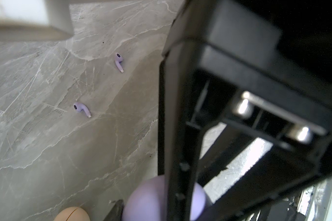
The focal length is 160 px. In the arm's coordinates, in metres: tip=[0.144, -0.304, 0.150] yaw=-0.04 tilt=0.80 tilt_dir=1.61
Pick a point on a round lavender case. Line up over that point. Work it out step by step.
Round lavender case: pixel (145, 216)
Where the gripper would land: (168, 210)
Offset right in the image ≈ -0.009 m
Offset up in the image ≈ 0.001 m
Image right, in the arm's axes = (cos(yaw), sin(yaw)) = (cos(-0.04), sin(-0.04)) = (0.999, -0.040)
Image up, in the arm's axes = (-sin(yaw), cos(yaw)) = (0.040, 0.999)
Move = offset right × image right + offset up × image up = -0.009 × (0.999, -0.040) + 0.001 × (0.040, 0.999) = (-0.009, 0.001) m
Goal = tip + move = (0.144, -0.304) + (-0.009, 0.001) = (0.135, -0.303) m
Distance to move = √((-0.009)² + 0.001²) = 0.009 m
Lined up already (within 0.02 m)? 0.009 < 0.02, so yes
